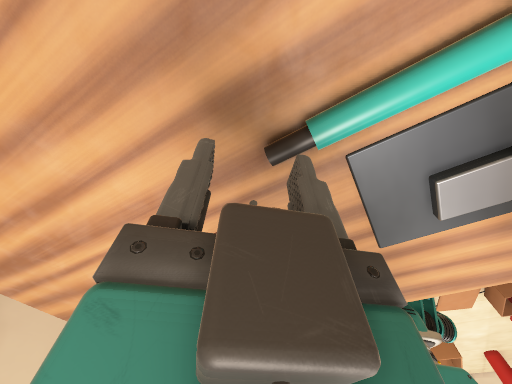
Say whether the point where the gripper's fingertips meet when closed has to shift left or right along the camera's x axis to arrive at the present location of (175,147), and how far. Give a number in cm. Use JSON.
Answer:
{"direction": "left", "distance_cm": 7.8}

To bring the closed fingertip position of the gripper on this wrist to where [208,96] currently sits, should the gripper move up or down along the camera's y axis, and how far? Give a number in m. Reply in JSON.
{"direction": "up", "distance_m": 0.060}

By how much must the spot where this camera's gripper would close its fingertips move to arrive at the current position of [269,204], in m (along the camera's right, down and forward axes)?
(0.018, 0.036, 0.092)

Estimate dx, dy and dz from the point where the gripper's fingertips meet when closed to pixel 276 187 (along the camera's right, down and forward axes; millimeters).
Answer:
(24, 16, 77)

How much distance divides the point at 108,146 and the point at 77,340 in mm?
213

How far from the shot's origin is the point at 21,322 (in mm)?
1348

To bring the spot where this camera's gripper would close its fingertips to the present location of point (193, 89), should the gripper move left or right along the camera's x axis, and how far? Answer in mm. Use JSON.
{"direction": "left", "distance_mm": 50}

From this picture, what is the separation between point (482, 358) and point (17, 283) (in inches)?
183.85

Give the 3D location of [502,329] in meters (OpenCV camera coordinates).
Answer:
(2.645, 1.475, 2.273)

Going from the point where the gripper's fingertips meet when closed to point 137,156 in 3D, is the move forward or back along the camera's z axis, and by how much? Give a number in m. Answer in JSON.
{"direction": "forward", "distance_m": 0.060}

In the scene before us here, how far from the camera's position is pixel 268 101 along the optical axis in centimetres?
18.0

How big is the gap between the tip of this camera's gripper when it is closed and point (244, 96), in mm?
63

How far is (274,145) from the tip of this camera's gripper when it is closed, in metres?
0.040

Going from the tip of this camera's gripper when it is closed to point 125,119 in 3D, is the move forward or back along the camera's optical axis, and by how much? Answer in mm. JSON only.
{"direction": "forward", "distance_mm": 38}

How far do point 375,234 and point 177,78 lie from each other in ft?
0.912

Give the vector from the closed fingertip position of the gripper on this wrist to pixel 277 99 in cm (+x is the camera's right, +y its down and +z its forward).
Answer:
(2.0, -5.7, 2.2)

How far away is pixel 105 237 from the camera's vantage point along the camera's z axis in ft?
0.975

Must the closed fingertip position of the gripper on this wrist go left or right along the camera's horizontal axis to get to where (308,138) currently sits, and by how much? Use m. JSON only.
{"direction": "right", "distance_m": 0.045}

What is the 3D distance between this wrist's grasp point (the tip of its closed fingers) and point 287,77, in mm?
76

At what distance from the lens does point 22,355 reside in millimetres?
1301
